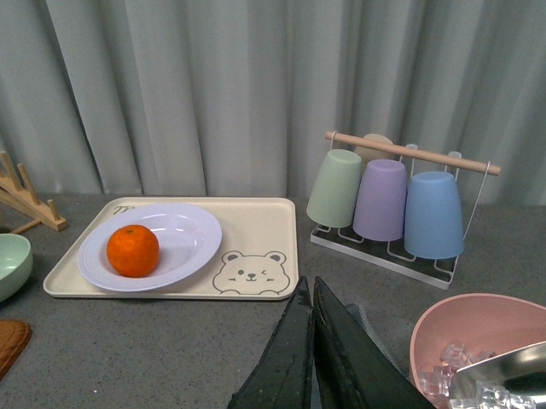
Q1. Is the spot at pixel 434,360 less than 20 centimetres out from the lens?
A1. no

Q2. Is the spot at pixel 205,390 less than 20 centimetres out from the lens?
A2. no

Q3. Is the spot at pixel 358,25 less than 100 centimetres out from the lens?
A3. yes

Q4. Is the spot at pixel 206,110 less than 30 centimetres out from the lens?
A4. no

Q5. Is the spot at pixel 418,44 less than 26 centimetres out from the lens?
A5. no

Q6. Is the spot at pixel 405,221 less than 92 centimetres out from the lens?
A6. yes

